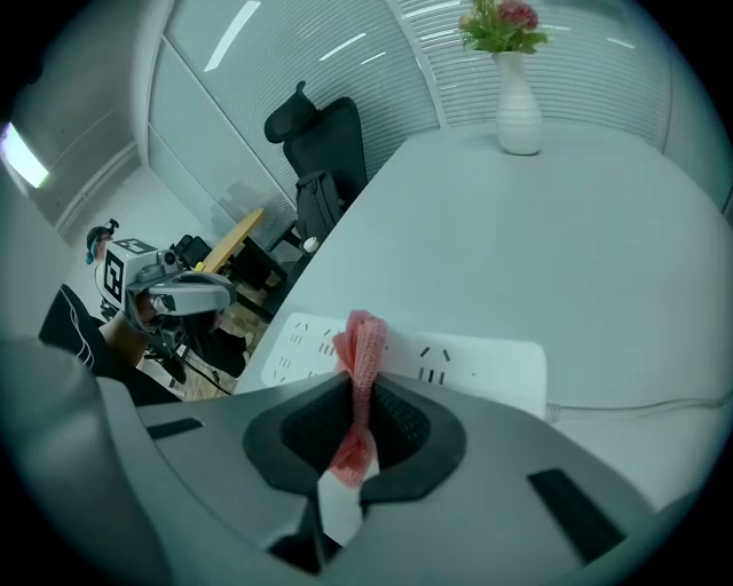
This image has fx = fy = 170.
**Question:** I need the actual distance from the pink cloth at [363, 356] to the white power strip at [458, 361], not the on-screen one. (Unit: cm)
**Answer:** 5.9 cm.

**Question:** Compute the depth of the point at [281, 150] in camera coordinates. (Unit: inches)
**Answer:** 33.2 in.

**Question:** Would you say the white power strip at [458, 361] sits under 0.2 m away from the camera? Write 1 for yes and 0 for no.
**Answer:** 1

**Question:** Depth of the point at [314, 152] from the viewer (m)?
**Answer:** 0.694 m.

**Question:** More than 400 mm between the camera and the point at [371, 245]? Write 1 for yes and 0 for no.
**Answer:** 0

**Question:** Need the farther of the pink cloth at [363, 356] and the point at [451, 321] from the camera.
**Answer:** The point at [451, 321].

